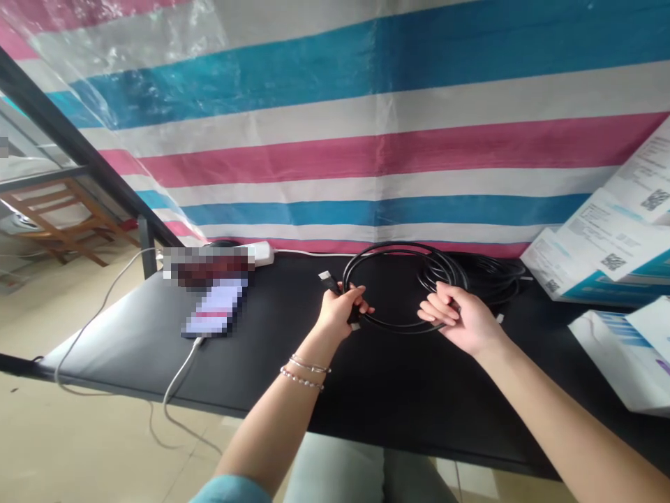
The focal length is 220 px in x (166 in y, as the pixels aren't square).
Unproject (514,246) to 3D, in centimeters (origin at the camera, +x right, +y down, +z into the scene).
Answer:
(37.5, -1.5, 46.3)

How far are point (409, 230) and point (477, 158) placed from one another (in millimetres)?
188

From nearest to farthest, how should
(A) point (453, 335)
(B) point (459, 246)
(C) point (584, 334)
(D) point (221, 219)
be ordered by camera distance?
(A) point (453, 335) < (C) point (584, 334) < (B) point (459, 246) < (D) point (221, 219)

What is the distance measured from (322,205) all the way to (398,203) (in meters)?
0.144

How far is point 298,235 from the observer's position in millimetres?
524

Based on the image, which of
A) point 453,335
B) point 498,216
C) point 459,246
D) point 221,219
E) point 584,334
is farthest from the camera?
point 221,219

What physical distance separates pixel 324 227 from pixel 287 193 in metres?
0.126

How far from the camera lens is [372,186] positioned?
37.8 cm

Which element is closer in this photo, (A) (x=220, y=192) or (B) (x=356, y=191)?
(B) (x=356, y=191)

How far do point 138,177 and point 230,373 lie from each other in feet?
2.122

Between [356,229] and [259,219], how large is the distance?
224mm

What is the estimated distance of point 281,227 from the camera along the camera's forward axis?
51.3 cm

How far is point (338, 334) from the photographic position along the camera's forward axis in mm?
285

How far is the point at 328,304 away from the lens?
12.24 inches

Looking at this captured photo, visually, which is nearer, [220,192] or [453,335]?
[453,335]

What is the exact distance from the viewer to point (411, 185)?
37.5cm

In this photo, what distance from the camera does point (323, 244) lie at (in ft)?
1.736

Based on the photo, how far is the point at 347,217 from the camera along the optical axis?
45.0 centimetres

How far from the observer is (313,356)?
262 millimetres

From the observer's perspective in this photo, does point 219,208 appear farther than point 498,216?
Yes

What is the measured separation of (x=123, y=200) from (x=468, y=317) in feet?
2.329

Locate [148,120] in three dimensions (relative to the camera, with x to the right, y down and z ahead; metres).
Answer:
(-0.282, -0.262, 0.326)

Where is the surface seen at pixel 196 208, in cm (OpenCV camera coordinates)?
(-31.7, -13.1, 49.3)
